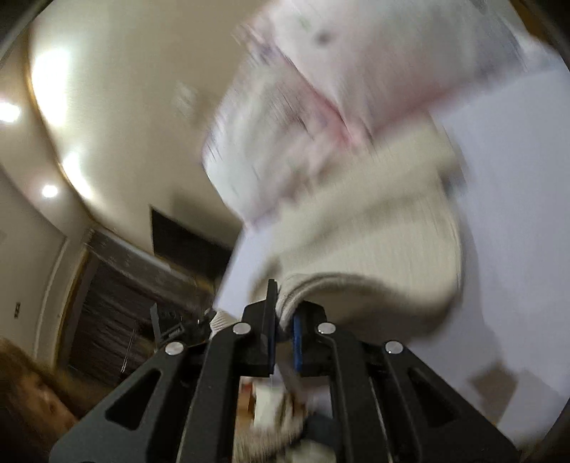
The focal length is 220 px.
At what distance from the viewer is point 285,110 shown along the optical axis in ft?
1.413

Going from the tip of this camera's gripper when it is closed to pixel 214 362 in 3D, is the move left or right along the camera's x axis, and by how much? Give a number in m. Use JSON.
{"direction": "left", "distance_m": 0.025}

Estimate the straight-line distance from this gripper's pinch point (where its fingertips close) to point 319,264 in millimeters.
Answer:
243

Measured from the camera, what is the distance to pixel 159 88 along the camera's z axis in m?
0.582

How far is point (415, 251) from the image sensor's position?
0.699 feet

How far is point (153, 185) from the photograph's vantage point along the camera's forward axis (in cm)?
118.9

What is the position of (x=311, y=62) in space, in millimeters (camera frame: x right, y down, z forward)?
(51, -321, 317)

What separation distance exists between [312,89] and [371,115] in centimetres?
14.9

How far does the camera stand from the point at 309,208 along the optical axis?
0.482 meters

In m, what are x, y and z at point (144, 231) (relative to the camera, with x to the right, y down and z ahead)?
(-1.563, -0.017, 2.103)

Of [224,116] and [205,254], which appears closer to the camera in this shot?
[224,116]

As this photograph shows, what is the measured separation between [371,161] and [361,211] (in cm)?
10.4

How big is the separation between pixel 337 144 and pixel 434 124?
219mm

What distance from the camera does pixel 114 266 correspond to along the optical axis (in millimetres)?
2970

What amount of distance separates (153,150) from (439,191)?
114.9cm

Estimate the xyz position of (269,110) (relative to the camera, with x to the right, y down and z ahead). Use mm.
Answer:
(-34, -279, 443)

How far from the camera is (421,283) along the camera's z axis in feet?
0.614

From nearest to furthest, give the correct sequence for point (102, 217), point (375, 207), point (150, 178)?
point (375, 207) → point (150, 178) → point (102, 217)

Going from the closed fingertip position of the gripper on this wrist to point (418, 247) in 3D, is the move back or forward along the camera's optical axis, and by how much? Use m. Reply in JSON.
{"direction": "forward", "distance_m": 0.082}

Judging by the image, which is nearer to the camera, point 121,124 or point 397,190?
point 397,190

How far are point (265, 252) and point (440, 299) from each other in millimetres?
492

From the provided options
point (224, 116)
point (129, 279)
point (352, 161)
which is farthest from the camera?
point (129, 279)

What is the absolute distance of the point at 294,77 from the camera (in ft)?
1.272

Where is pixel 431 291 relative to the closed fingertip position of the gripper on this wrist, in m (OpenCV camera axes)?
(0.142, 0.020, 0.043)

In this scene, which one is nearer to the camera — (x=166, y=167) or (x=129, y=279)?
(x=166, y=167)

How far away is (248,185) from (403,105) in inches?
18.23

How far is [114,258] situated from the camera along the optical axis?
2909 millimetres
